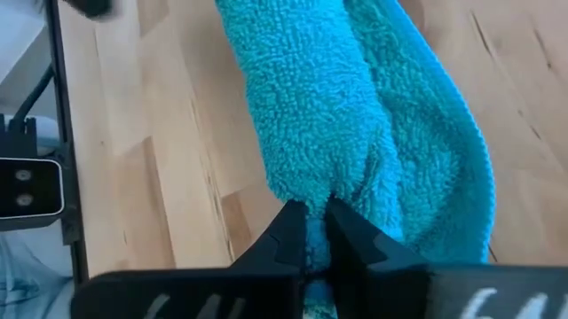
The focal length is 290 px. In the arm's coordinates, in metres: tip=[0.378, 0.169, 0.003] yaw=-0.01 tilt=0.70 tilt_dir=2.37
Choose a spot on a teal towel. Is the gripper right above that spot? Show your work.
Teal towel: at (342, 191)
Spot straight below the gripper: (319, 208)
Gap right in the image ≈ 0.013 m
Gap up in the image ≈ 0.007 m
Image right, in the arm's axes = (cos(yaw), sin(yaw)) = (cos(-0.01), sin(-0.01)) = (1.000, -0.010)
Image up, in the arm's axes = (-sin(yaw), cos(yaw)) = (0.010, 1.000)
Move = gap right × image right + gap up × image up = 0.013 × (1.000, -0.010) + 0.007 × (0.010, 1.000) = (0.013, 0.007) m
Goal = tip + move = (0.378, 0.169) + (0.013, 0.007) = (0.391, 0.176) m
Distance to move = √(0.013² + 0.007²) = 0.015 m
Lined up (within 0.02 m)? 0.015 < 0.02, so yes
